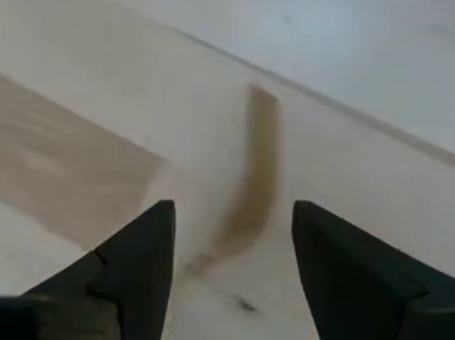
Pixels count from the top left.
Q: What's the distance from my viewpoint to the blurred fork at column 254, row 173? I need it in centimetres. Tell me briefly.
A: Roughly 14.1cm from the viewpoint.
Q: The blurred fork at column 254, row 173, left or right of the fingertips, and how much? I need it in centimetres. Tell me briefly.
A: For the blurred fork at column 254, row 173: 0.9cm right.
